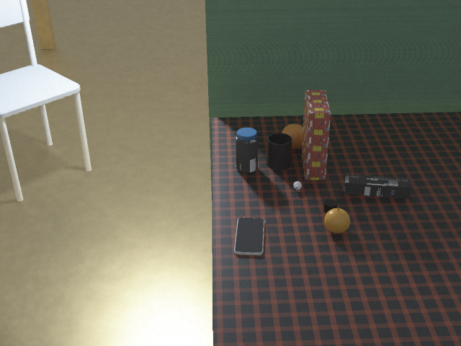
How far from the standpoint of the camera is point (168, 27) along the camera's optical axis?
16.398ft

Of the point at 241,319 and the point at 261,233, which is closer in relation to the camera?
the point at 241,319

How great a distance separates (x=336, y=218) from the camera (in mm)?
1518

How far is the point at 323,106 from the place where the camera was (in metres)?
1.69

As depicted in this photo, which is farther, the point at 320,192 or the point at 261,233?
the point at 320,192

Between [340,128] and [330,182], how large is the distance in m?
0.34

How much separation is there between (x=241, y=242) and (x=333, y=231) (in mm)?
236

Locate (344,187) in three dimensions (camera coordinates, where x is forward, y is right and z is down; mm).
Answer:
(1695, 320, 41)

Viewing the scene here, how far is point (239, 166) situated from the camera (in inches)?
70.83

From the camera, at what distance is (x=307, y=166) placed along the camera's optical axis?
1.74 meters

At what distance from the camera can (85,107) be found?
370.6cm

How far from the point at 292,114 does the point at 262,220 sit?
27.69 inches

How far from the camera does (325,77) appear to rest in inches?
83.37

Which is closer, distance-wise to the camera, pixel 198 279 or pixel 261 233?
pixel 261 233

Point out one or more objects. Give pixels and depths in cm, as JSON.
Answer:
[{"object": "mug", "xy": [279, 151], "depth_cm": 178.3}, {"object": "cap", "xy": [329, 205], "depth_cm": 161.8}]

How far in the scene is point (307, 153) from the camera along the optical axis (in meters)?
1.72

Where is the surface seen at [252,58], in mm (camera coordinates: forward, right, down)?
(2072, 75, -393)

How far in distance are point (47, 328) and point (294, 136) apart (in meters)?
1.12
